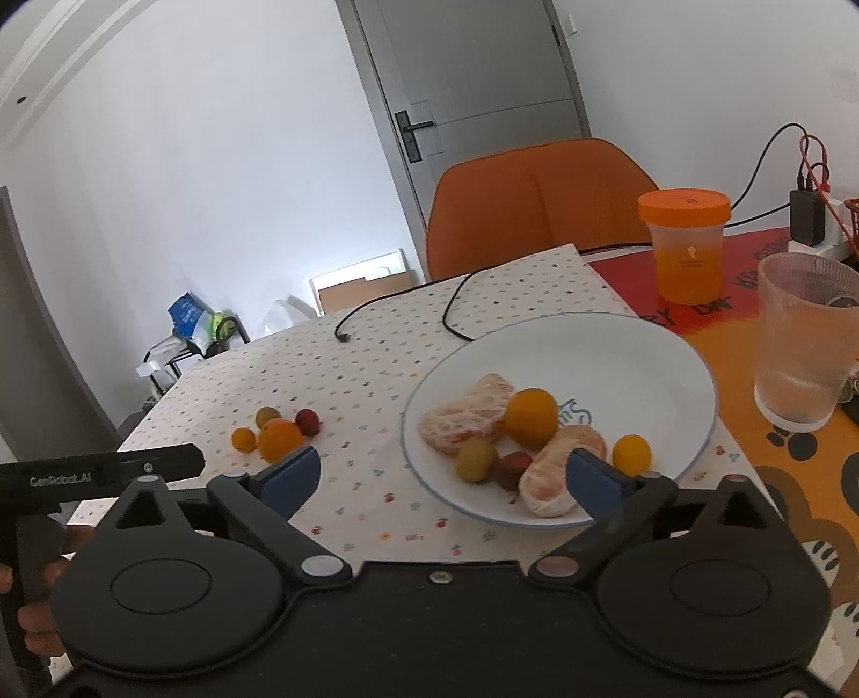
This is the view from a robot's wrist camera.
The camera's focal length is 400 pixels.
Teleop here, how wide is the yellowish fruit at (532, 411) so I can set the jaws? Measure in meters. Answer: 0.034 meters.
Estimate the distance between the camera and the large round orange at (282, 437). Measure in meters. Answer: 0.303 meters.
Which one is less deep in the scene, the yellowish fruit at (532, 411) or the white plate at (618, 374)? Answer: The yellowish fruit.
